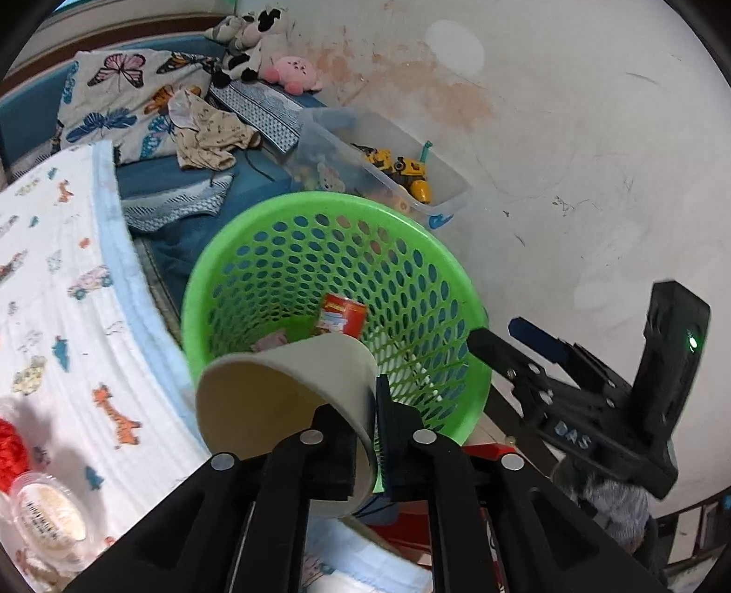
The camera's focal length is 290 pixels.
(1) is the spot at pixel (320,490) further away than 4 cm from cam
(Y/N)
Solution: Y
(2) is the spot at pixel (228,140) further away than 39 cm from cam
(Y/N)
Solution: Y
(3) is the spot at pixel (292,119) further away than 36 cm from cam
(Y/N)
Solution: Y
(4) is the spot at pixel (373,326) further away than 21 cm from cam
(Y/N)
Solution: Y
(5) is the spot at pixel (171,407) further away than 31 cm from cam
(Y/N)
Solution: N
